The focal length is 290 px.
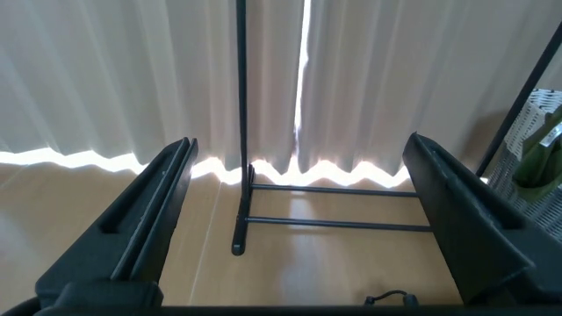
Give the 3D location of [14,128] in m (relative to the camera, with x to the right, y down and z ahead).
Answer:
(-1.047, -0.117, 1.142)

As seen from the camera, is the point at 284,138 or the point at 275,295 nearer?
the point at 275,295

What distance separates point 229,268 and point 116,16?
846 millimetres

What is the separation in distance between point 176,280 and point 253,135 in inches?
22.62

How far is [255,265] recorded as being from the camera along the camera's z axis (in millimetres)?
896

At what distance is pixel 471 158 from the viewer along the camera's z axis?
3.628 ft

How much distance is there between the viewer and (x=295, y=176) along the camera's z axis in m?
1.18

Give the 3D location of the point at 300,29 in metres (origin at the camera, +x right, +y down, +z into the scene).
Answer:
(0.072, -0.393, 0.876)

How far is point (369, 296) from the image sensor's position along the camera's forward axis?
829 millimetres

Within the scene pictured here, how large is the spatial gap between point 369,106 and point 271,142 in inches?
15.27

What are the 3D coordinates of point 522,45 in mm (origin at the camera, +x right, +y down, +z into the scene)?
(746, -342, 862)

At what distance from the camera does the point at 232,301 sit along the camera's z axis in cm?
79.9

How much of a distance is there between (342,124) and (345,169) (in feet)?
0.68

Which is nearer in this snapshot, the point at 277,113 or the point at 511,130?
the point at 511,130

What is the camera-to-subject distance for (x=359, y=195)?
3.698 feet

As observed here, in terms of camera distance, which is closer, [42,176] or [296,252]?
[296,252]

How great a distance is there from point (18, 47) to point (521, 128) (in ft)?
5.05

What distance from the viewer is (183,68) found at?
0.96 meters

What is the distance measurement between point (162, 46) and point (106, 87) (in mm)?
272

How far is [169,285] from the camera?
2.731 ft

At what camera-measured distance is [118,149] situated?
117.1cm
